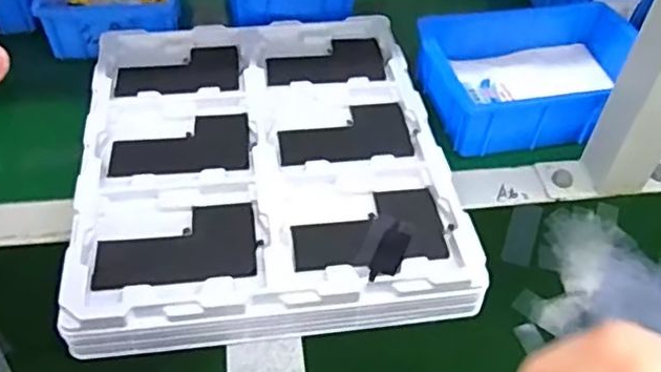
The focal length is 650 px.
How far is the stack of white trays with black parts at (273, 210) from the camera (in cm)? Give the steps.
Edges: (60, 275), (489, 275)
True size: about 35.0 cm
Size in pixels = 489 - 60 = 429 px
Distance = focal length * true size / size in pixels = 650 * 35.0 / 429 = 53.0 cm
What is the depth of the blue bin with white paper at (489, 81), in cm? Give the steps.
Edges: (416, 59), (634, 40)
True size: about 19.9 cm
Size in pixels = sqrt((634 - 416)^2 + (59 - 40)^2) = 219 px
Distance = focal length * true size / size in pixels = 650 * 19.9 / 219 = 59.1 cm
